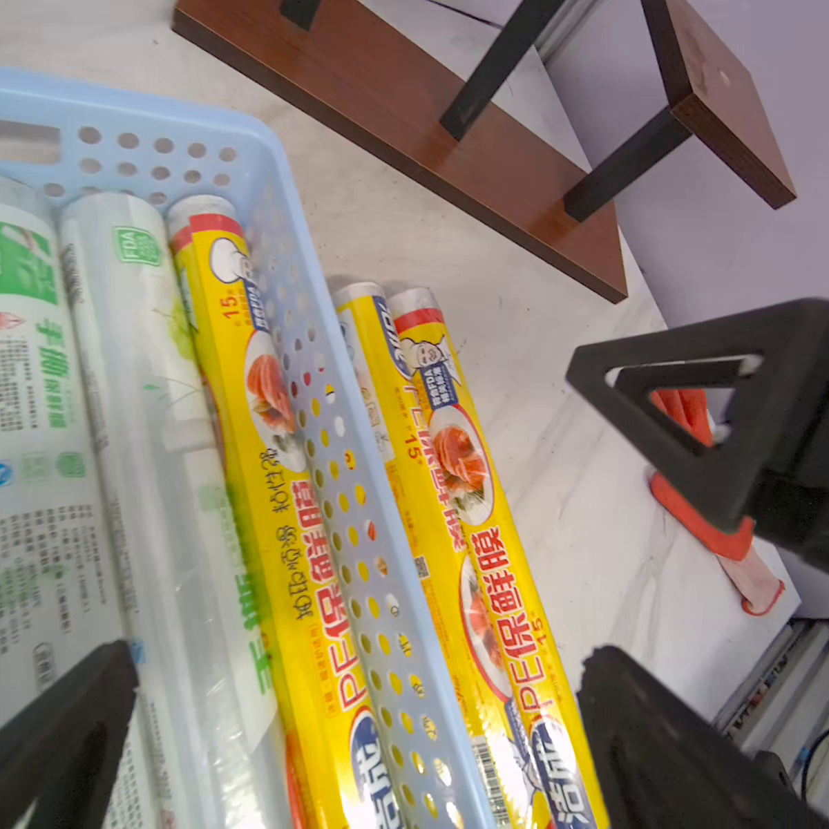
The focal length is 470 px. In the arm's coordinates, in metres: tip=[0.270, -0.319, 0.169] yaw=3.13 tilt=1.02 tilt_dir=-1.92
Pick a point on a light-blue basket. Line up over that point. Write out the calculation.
Light-blue basket: at (202, 139)
Where the gripper would land: (236, 666)
Gap right in the picture: about -0.050 m
Gap up in the picture: about 0.205 m
Picture right, in the arm's axes = (cos(yaw), sin(yaw)) = (cos(3.13), sin(3.13)) = (-1.000, 0.012)
Picture up, in the arm's axes = (-sin(yaw), cos(yaw)) = (-0.012, -1.000)
Move = gap right * picture right + gap up * picture up = -0.050 * (-1.000, 0.012) + 0.205 * (-0.012, -1.000) = (0.048, -0.206) m
Target = tip + move = (0.270, -0.319) + (0.048, -0.206) = (0.318, -0.525) m
Length of the move = sqrt(0.048^2 + (-0.206)^2) = 0.212 m
Lined up before the move (within 0.02 m)? 0.212 >= 0.02, so no
